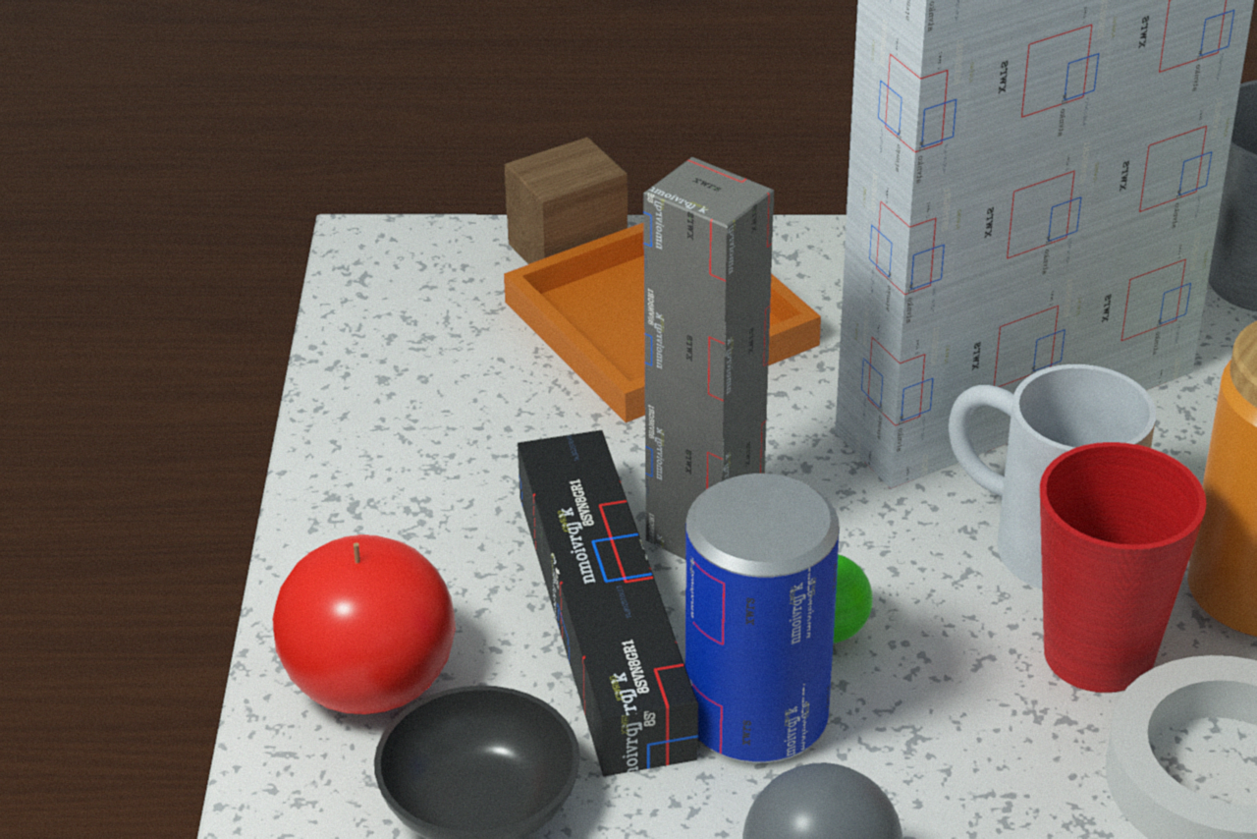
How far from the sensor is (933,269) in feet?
4.024

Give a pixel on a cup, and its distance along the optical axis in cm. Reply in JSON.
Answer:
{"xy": [1109, 582], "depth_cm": 113.6}

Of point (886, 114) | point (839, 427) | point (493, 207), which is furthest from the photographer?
point (493, 207)

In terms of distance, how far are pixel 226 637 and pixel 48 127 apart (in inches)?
34.08

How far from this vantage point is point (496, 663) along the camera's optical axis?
1208 mm

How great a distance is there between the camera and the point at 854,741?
1.167 meters

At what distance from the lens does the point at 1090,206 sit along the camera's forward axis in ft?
4.127

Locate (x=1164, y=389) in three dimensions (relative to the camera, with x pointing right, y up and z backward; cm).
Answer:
(28.5, 1.6, -136.5)

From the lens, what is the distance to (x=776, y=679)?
111.9 cm

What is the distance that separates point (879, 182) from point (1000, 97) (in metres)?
0.071

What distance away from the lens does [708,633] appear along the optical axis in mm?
1114

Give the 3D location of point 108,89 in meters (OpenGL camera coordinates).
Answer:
(-0.587, 0.372, -2.894)

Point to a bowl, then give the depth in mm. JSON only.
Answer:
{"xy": [477, 763], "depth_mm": 1153}

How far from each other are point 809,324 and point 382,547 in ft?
1.066

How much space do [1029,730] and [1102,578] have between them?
0.278 feet

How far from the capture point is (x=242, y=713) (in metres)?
1.184

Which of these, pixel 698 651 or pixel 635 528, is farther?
pixel 635 528

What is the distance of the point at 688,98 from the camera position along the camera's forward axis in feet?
9.409

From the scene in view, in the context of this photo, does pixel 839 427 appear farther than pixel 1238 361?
Yes
